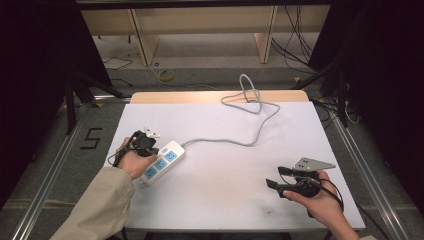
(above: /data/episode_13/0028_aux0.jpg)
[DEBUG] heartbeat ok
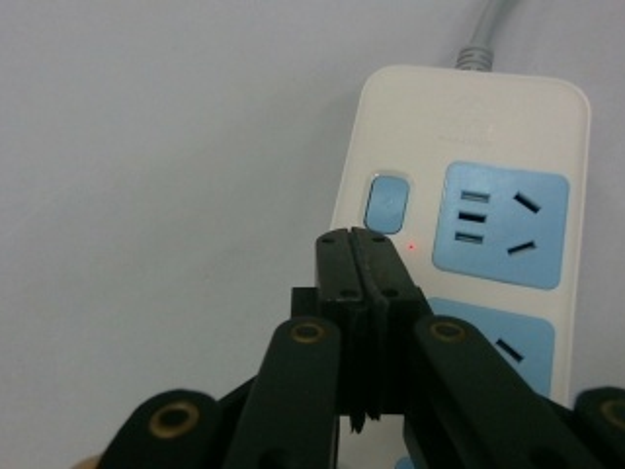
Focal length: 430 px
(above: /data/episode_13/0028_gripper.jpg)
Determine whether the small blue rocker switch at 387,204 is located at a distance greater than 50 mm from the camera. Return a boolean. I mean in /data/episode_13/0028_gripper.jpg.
true

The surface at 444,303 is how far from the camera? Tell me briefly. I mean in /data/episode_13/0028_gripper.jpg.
118 mm or so.

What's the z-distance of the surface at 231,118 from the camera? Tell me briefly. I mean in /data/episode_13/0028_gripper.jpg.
Close to 184 mm.

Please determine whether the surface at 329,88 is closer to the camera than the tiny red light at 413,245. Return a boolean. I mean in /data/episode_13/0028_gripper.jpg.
false

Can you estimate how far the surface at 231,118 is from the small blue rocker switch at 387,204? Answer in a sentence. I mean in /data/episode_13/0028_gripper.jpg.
It's about 90 mm.

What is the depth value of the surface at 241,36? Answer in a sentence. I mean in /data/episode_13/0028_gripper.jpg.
I'd say 196 mm.

